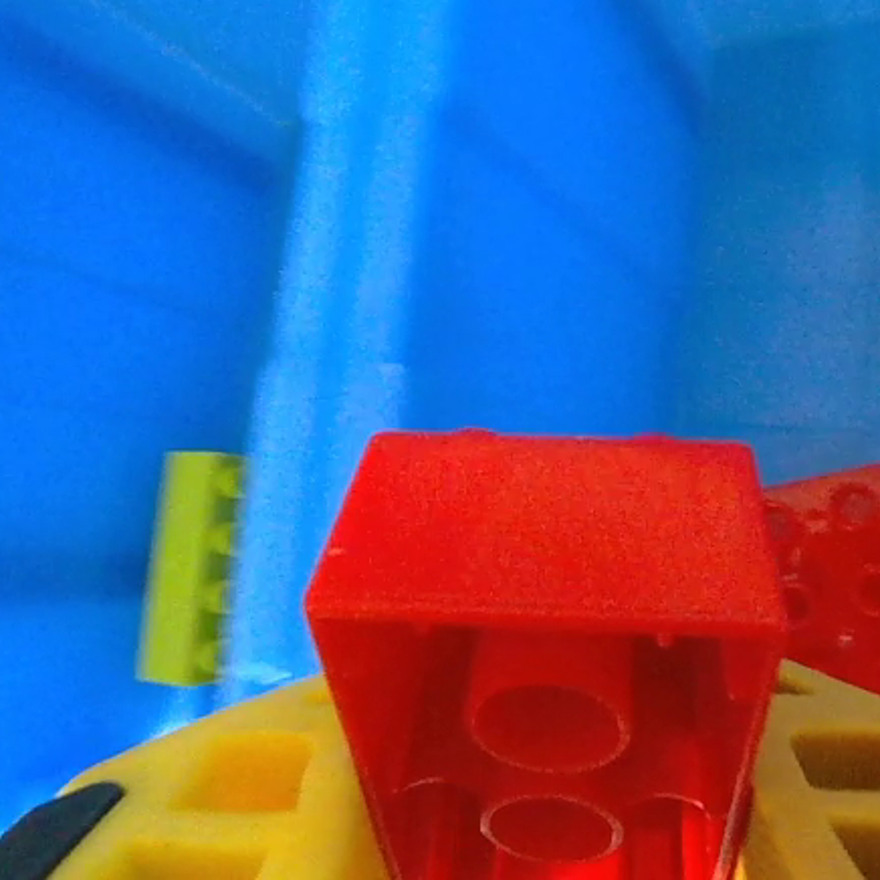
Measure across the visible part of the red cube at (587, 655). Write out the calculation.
True size ~ 3.0 cm
Edges: (319, 655), (782, 655)
Apparent size = 782 - 319 = 463 px
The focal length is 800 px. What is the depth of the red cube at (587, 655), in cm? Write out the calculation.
Distance = focal length * true size / apparent size = 800 * 3.0 / 463 = 5.2 cm
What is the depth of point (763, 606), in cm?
5.0
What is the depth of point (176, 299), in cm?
24.2
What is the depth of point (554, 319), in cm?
13.4
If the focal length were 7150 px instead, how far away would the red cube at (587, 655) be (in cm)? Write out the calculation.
Distance = focal length * true size / apparent size = 7150 * 3.0 / 463 = 46.3 cm
